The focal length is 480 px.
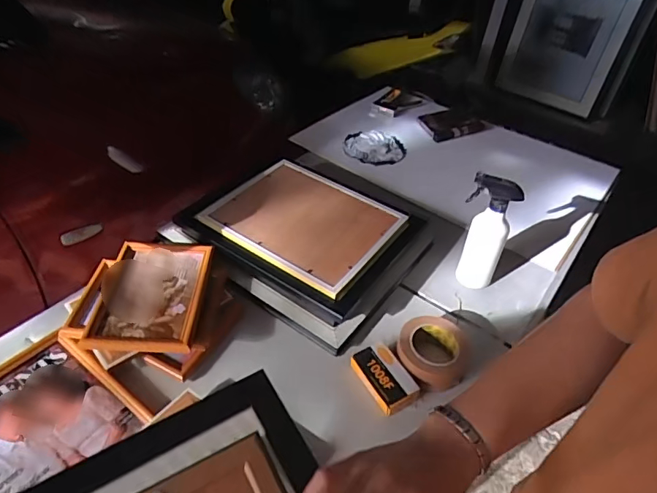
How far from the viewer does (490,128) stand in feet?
4.806

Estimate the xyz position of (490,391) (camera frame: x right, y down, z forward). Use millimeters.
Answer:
(132, 118, 396)

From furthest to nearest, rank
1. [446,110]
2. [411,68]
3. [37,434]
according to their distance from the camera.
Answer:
[411,68]
[446,110]
[37,434]

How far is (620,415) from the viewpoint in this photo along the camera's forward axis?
322 mm

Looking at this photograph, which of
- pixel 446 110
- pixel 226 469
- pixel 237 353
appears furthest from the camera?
pixel 446 110

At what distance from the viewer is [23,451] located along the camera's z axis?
2.168 feet

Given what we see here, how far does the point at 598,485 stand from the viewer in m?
0.321

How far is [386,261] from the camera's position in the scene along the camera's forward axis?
0.912 metres

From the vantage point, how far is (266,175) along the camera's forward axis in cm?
105.5

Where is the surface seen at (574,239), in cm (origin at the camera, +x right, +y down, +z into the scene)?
(55.8, -1.5, 109.7)

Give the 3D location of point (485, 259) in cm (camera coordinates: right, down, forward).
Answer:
(30.5, 2.5, 93.6)

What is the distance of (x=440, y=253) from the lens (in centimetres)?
99.6

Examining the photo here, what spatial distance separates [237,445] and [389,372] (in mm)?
410

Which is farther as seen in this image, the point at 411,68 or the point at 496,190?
the point at 411,68

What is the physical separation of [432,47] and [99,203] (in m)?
1.631

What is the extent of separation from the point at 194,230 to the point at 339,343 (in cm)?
37.1

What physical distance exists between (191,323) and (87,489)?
0.395 m

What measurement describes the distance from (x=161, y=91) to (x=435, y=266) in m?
0.773

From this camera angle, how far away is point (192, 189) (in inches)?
54.85

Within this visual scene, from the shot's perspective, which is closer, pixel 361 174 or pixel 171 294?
pixel 171 294

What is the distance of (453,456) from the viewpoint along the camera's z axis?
0.373m

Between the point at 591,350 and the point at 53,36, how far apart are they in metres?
1.266

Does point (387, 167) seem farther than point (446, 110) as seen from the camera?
No
